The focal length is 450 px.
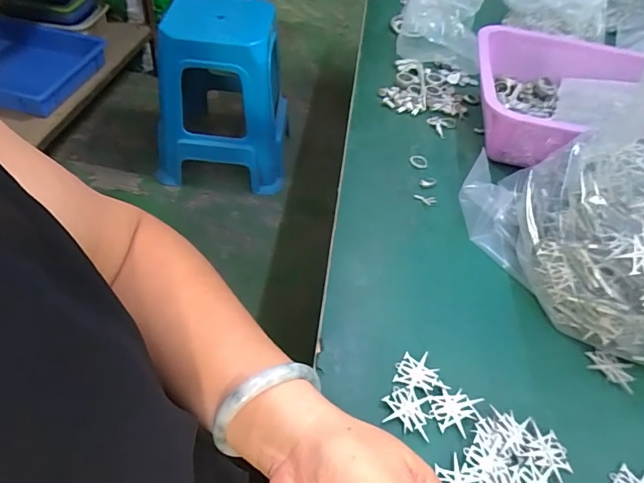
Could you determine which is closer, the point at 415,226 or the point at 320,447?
the point at 320,447

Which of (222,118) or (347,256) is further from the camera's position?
(222,118)

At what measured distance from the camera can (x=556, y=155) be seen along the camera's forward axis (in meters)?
0.451

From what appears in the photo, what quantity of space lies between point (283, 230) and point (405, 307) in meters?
1.008

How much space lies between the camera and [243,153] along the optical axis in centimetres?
136.9

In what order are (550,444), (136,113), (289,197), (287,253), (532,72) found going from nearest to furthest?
(550,444), (532,72), (287,253), (289,197), (136,113)

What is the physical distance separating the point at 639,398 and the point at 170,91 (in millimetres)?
1278

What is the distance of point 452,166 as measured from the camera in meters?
0.515

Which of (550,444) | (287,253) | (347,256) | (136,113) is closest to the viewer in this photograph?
(550,444)

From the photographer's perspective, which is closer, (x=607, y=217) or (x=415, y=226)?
(x=607, y=217)

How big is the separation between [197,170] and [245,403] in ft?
4.164

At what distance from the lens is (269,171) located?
1.453 meters

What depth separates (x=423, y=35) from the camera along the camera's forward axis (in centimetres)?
68.4

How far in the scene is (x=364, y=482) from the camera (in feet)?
0.685

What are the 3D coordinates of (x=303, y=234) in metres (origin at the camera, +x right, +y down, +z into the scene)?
(-0.054, -0.021, 1.345)

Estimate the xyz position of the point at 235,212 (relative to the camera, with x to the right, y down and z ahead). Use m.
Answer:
(-0.270, -0.091, 1.417)

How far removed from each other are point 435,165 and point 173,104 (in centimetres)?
100.7

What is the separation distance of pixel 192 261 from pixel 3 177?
0.138 metres

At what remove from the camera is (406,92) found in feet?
1.975

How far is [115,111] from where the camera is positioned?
1.689 metres

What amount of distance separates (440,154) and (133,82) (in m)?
1.570

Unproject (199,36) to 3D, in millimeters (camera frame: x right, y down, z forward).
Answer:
(-315, -526, 1159)

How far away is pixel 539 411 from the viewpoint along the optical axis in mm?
346
